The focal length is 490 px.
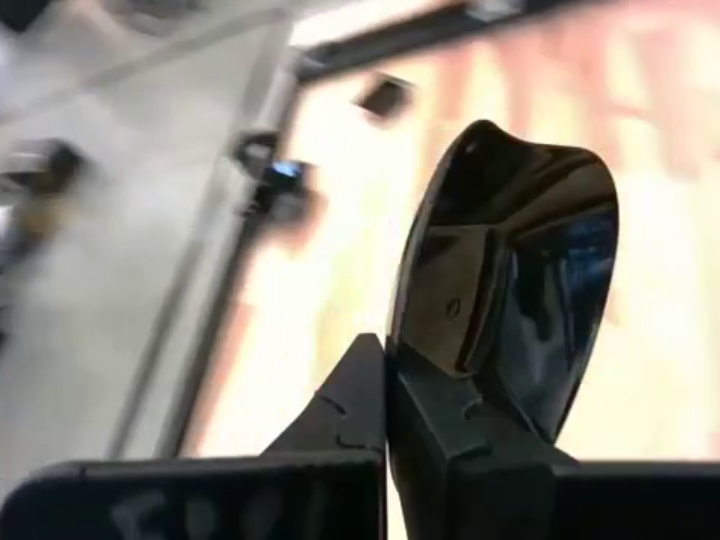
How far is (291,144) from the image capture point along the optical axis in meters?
0.696

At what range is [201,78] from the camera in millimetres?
3008

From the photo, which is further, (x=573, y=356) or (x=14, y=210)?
(x=14, y=210)

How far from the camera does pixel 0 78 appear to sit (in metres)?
4.599

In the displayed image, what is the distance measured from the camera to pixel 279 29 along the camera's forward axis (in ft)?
9.597

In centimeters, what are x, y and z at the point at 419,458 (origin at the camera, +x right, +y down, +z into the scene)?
(0.9, 3.0, 7.6)

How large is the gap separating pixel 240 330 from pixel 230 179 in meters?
1.892

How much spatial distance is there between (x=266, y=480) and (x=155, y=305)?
85.87 inches

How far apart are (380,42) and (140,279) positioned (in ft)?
6.006

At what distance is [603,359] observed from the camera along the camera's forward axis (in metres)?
0.375

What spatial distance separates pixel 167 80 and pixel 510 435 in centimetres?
365.5

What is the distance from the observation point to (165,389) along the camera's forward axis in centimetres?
174.8

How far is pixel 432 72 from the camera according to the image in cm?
64.7

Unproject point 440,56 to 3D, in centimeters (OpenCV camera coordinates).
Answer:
(10.7, -28.8, 65.8)

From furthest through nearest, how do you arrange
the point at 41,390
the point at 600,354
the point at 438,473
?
1. the point at 41,390
2. the point at 600,354
3. the point at 438,473

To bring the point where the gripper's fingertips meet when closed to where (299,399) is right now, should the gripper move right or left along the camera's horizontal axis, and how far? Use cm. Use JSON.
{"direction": "left", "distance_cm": 6.6}

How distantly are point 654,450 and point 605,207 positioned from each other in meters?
0.262

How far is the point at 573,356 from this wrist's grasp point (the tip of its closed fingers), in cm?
7.0

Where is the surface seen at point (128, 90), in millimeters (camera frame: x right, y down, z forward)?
(-1646, -1272, 3386)

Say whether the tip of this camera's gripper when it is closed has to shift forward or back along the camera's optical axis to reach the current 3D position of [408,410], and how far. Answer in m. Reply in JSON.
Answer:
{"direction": "back", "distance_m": 0.029}

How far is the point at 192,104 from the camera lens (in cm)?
288.6

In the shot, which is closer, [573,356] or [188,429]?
[573,356]

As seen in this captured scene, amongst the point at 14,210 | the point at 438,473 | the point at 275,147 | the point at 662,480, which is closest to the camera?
the point at 662,480

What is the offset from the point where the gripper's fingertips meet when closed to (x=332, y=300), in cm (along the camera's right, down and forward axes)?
(-3.7, 1.3, 40.8)

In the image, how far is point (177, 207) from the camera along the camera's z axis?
235.9 centimetres

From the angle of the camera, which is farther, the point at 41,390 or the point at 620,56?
the point at 41,390

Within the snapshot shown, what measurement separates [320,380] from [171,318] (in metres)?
1.646
